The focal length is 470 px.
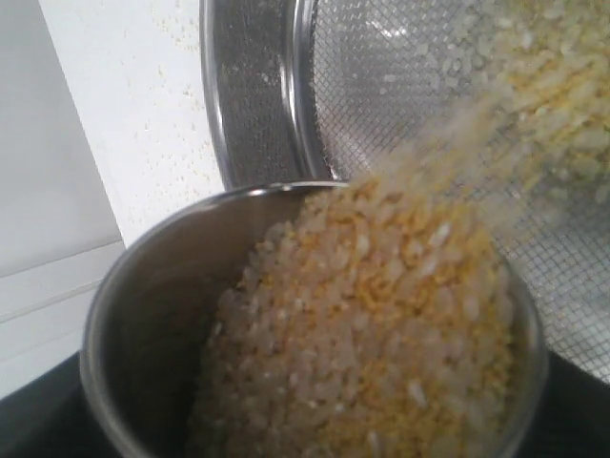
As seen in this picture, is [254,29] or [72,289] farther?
[72,289]

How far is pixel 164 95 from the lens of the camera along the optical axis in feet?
1.037

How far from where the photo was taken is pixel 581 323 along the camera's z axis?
5.49 inches

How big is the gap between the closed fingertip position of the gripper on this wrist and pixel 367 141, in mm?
88

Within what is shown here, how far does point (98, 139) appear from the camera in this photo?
427 millimetres

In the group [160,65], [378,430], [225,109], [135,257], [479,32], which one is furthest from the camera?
[160,65]

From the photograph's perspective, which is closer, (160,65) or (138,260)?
(138,260)

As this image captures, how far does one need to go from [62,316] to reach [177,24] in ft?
2.151

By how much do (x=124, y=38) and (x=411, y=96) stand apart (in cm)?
25.3

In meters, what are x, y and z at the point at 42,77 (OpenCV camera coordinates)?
(-0.455, -0.226, 0.825)

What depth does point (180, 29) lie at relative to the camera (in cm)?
28.1

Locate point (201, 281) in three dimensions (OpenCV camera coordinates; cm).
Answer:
(-2.4, 1.7, 11.0)

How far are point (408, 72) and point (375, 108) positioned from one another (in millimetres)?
19

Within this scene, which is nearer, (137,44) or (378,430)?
(378,430)

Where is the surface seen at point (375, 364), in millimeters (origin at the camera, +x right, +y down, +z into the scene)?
(12, 28, 83)

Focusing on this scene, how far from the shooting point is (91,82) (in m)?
0.403

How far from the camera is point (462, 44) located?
141 mm

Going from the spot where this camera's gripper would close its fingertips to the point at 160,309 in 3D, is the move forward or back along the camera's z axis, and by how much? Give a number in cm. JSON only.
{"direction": "back", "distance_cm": 1.8}

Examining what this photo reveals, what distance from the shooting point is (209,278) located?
0.363 ft

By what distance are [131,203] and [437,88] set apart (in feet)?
1.065

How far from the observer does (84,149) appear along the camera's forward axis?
0.848 m

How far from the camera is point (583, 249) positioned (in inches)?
5.08

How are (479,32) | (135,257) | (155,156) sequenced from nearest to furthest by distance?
(135,257), (479,32), (155,156)

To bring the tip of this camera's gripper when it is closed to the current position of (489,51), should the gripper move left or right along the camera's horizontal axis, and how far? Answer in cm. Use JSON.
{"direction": "right", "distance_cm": 5.1}

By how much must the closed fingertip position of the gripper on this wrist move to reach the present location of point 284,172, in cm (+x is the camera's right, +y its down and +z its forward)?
(-1.0, -4.6, 6.9)

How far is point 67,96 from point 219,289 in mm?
864

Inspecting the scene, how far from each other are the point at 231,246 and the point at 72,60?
0.388 m
